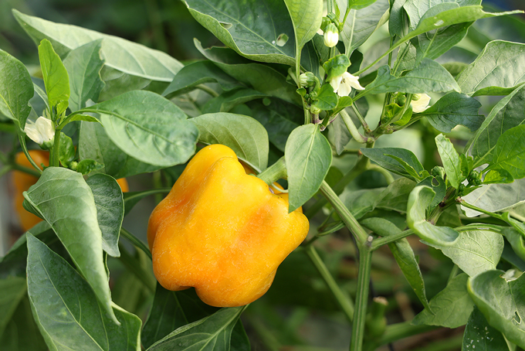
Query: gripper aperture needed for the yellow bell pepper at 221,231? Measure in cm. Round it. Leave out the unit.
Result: 8
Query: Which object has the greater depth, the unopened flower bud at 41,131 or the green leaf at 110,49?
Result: green leaf
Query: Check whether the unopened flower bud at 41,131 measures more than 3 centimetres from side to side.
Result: No
